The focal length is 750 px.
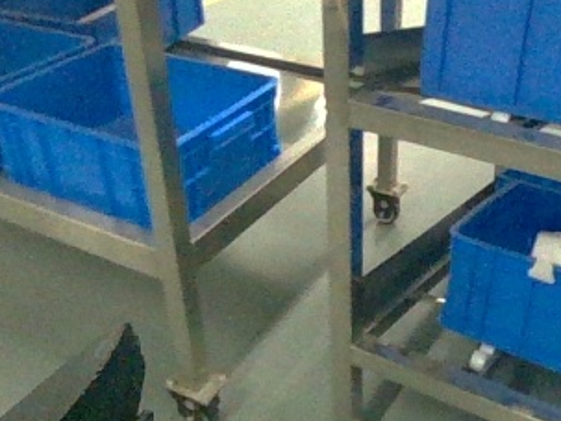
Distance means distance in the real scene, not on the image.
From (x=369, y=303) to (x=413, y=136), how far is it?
1.329 feet

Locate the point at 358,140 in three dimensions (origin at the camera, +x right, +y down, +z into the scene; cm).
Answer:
(10.3, -9.4, 99.7)

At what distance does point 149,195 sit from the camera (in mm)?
1149

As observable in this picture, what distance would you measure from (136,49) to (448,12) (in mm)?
413

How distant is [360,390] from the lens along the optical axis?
123.3cm

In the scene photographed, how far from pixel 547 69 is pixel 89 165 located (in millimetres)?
766

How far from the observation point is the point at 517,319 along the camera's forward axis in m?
1.090

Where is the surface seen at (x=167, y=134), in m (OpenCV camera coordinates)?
(-0.159, -0.109, 1.094)

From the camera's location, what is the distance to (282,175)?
1.403 meters

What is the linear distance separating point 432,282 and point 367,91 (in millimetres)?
548

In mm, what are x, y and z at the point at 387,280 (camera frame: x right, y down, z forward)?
(183, 121, 1278)

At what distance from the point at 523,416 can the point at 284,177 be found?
2.049 ft

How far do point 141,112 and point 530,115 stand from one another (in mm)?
529

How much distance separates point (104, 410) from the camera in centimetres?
9.0

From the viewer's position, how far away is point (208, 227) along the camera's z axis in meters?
1.250

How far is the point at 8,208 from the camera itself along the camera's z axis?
4.581 ft

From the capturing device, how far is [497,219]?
1.260 metres

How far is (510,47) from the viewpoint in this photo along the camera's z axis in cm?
84.8
